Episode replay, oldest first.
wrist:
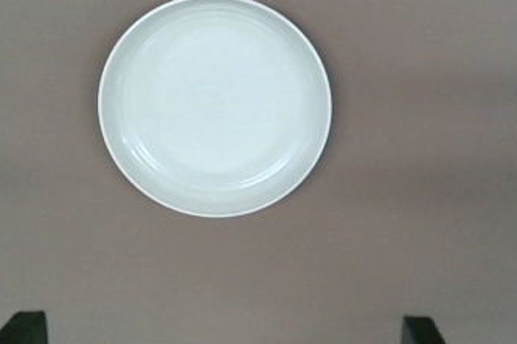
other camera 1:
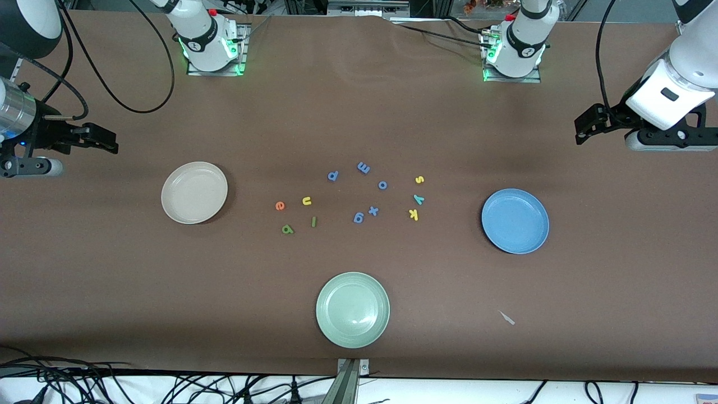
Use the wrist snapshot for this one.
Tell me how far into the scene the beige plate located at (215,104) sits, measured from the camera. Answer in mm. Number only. 533
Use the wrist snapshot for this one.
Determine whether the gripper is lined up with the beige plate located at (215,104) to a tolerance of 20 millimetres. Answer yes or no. no
